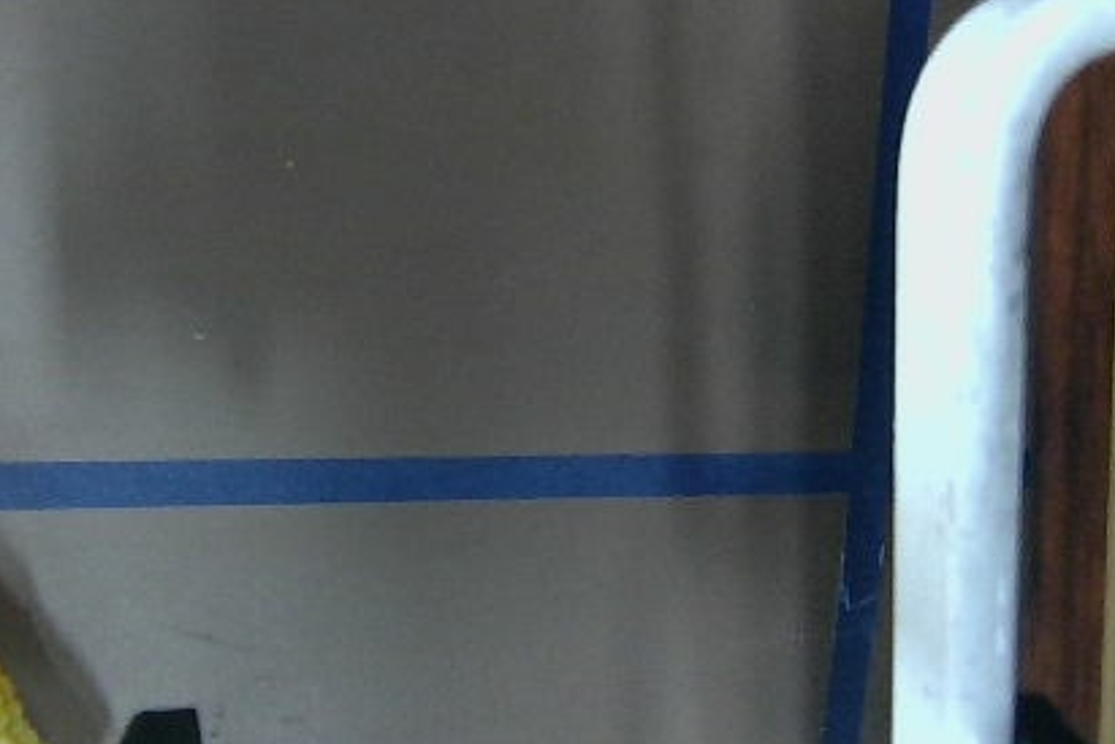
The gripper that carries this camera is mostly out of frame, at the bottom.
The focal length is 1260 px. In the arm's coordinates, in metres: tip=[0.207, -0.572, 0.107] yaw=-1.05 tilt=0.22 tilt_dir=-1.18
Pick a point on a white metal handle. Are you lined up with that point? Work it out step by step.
White metal handle: at (999, 69)
Spot straight below the gripper: (427, 477)
Gap right in the image: about 0.028 m
Gap up in the image: about 0.082 m
Image right, in the arm's axes = (cos(yaw), sin(yaw)) = (cos(-1.05), sin(-1.05)) = (0.498, -0.867)
Image up, in the arm's axes = (-sin(yaw), cos(yaw)) = (0.867, 0.498)
Move = gap right * image right + gap up * image up = 0.028 * (0.498, -0.867) + 0.082 * (0.867, 0.498) = (0.085, 0.017) m
Target = tip + move = (0.207, -0.572) + (0.085, 0.017) = (0.292, -0.555) m
Distance to move = sqrt(0.085^2 + 0.017^2) = 0.087 m
Lined up (within 0.02 m)? 0.087 >= 0.02, so no
